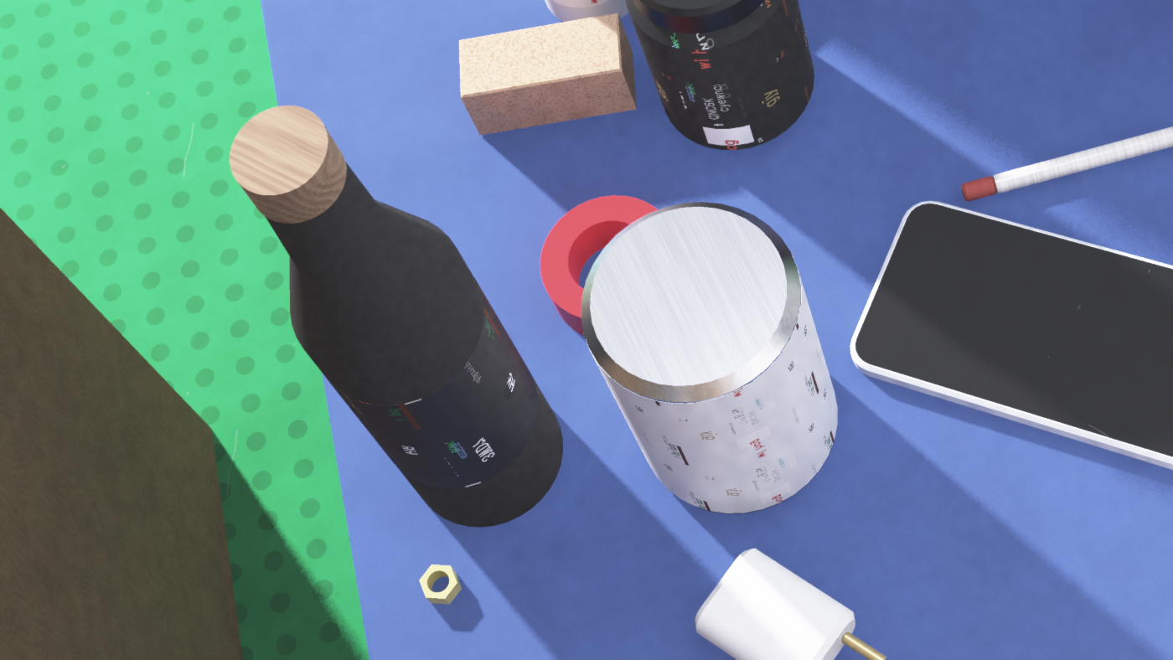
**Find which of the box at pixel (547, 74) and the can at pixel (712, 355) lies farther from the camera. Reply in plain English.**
Between the can at pixel (712, 355) and the box at pixel (547, 74), the one that lies farther from the camera is the box.

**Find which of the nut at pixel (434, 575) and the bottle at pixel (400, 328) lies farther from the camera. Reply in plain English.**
Between the bottle at pixel (400, 328) and the nut at pixel (434, 575), the one that lies farther from the camera is the nut.

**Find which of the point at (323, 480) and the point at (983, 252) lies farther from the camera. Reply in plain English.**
Between the point at (983, 252) and the point at (323, 480), the one that lies farther from the camera is the point at (323, 480).

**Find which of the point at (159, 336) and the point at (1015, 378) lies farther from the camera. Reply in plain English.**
Between the point at (1015, 378) and the point at (159, 336), the one that lies farther from the camera is the point at (159, 336).

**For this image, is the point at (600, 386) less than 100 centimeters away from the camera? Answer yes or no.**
Yes

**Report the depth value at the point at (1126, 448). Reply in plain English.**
The point at (1126, 448) appears at a camera distance of 76.3 centimeters.

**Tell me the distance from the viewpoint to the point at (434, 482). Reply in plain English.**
From the lens, the point at (434, 482) is about 77.5 centimeters away.

